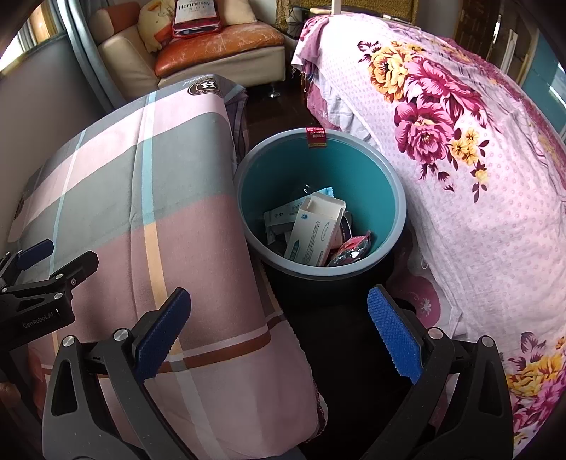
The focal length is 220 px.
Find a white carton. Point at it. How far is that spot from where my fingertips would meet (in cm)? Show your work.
Where the fingertips would meet: at (281, 288), depth ≈ 12.9 cm
White carton: at (319, 216), depth ≈ 31.9 cm
Ahead = object depth − fingertip depth = 31.9 − 12.9 = 19.0 cm
Right of the fingertips ≈ 5.8 cm
Down from the fingertips ≈ -5.4 cm
Total distance = √(ahead² + right² + down²) = √(19.0² + 5.8² + (-5.4)²) = 20.6 cm
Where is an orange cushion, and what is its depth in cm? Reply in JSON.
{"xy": [183, 53], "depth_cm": 68.1}
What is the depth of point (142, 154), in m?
0.248
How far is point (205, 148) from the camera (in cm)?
23.8
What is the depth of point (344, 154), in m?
0.334
